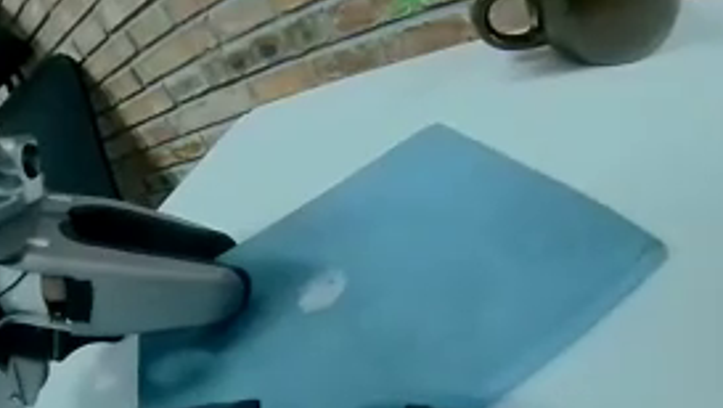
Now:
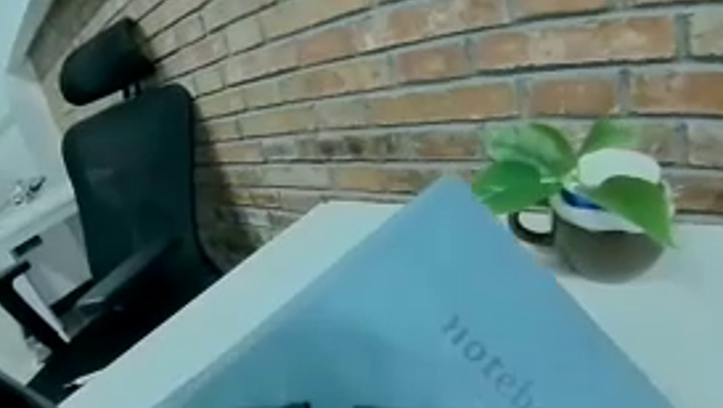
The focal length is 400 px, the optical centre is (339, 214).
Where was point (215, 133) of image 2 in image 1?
[114, 94]
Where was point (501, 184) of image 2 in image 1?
out of view
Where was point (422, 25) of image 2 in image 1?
out of view
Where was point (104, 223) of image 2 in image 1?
hidden
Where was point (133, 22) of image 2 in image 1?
out of view
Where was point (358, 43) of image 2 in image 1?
out of view
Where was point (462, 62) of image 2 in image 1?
out of view
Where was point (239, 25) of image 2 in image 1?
out of view
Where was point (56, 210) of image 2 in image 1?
out of view
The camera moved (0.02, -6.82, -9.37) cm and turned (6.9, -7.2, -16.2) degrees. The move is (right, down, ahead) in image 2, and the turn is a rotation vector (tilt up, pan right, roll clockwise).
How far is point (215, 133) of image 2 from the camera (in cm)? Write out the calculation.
Same point in image 1: (114, 94)
Lens distortion: too large to triangulate
Depth by eye ≈ 94.0 cm
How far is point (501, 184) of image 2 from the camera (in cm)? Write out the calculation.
Same point in image 1: out of view, so can't triangulate
Depth by eye ≈ 28.2 cm
